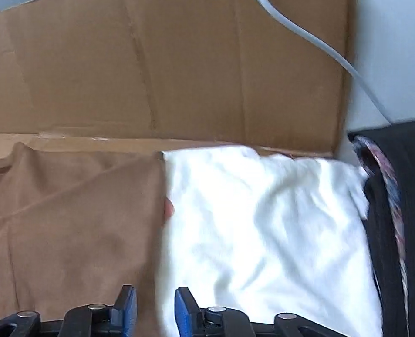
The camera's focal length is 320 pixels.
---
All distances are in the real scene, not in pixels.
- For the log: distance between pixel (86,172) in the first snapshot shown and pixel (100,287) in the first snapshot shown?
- About 159mm.
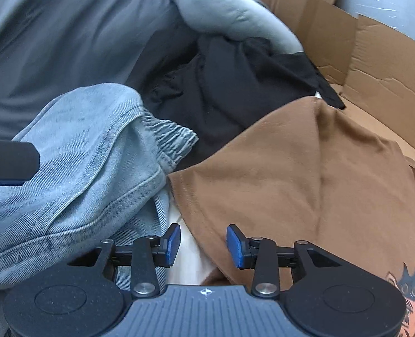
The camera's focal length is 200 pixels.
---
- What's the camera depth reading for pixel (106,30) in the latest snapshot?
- About 241mm.
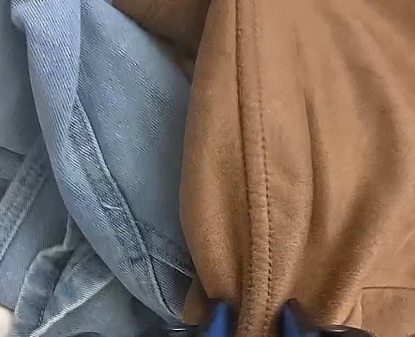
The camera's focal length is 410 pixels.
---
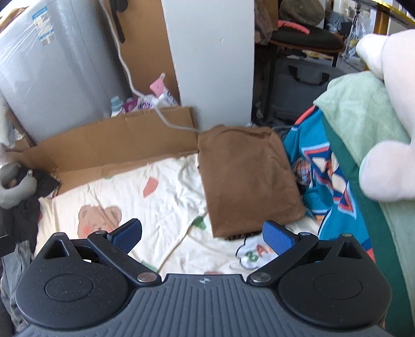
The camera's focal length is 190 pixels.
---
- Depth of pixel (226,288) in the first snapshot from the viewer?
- About 247mm.
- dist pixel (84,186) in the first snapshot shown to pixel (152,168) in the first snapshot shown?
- About 79mm.
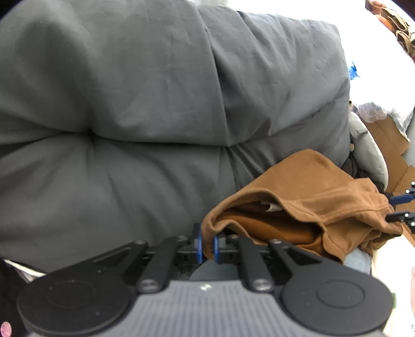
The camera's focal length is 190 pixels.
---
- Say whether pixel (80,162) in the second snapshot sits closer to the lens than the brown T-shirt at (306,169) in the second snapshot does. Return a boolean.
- True
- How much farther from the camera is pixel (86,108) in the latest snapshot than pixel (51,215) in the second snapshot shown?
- 36mm.
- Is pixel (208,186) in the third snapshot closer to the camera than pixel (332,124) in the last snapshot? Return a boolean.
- True
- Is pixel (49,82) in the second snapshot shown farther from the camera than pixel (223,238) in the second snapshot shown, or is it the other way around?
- Pixel (49,82) in the second snapshot shown.
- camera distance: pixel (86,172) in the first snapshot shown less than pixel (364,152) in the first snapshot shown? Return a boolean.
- False
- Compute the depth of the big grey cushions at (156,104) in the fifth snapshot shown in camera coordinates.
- About 175mm.
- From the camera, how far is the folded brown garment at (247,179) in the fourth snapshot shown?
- About 545mm.
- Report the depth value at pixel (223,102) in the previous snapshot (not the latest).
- About 619mm.
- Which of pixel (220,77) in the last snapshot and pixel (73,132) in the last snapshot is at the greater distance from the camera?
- Pixel (220,77) in the last snapshot.
